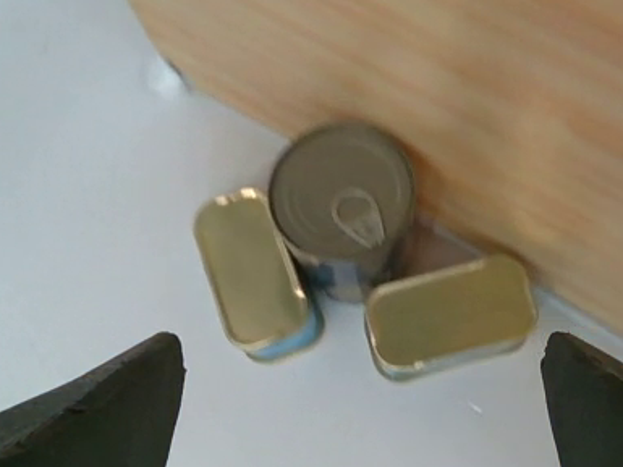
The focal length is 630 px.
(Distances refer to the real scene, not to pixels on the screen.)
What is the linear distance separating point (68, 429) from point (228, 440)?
1.036ft

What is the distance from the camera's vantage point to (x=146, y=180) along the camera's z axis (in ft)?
1.503

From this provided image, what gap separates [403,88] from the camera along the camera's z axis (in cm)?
28.3

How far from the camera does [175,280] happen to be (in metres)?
0.431

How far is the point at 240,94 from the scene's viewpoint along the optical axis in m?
0.421

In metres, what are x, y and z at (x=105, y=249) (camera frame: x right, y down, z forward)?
(-0.139, 0.012, 0.445)

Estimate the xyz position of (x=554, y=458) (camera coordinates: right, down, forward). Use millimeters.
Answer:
(146, 135, 361)

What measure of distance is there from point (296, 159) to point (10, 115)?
10.66 inches

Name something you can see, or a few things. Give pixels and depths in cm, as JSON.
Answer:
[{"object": "dark can", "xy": [340, 209], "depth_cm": 32.0}]

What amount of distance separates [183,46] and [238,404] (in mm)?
226

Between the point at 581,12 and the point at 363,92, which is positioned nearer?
the point at 581,12

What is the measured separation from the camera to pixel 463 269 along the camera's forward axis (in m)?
0.356

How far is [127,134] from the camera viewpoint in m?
0.472

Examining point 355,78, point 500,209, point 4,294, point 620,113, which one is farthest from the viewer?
point 4,294

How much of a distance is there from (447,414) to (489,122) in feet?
0.643

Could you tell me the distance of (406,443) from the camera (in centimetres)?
37.6

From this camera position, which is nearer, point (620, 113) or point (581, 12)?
point (581, 12)

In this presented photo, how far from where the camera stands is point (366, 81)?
301 millimetres
